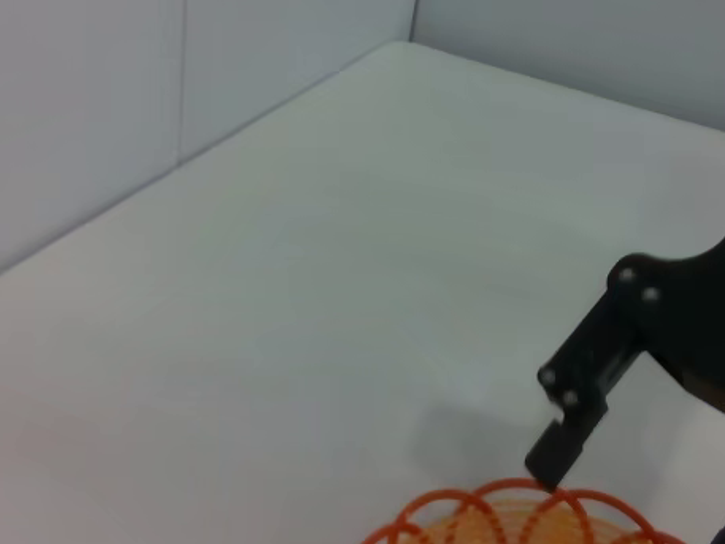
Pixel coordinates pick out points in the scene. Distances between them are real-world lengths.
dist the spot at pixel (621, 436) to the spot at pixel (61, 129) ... 33.0 cm
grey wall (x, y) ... (202, 45)
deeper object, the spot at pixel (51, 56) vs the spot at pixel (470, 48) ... the spot at pixel (470, 48)
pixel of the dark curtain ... not in the image
